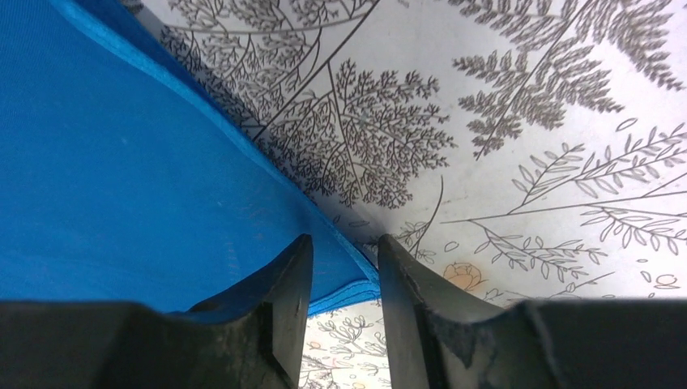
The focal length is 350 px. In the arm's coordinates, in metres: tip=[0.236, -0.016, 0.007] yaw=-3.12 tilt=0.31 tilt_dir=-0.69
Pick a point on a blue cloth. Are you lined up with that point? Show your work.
Blue cloth: pixel (151, 210)
Where the gripper would land: (345, 240)
Error right in the image ~ -0.098 m
Error up in the image ~ -0.004 m
Image right, in the arm's axes = (cos(yaw), sin(yaw)) = (cos(-3.12), sin(-3.12)) = (-1.000, -0.022)
Image up, in the arm's axes = (-sin(yaw), cos(yaw)) = (0.022, -1.000)
Move = error right * image right + error up * image up = -0.098 * (-1.000, -0.022) + (-0.004) * (0.022, -1.000) = (0.098, 0.006) m
Goal = tip + move = (0.236, -0.016) + (0.098, 0.006) = (0.334, -0.010) m
Length of the move = sqrt(0.098**2 + 0.006**2) = 0.098 m
Lined up (within 0.02 m)? 0.098 >= 0.02, so no
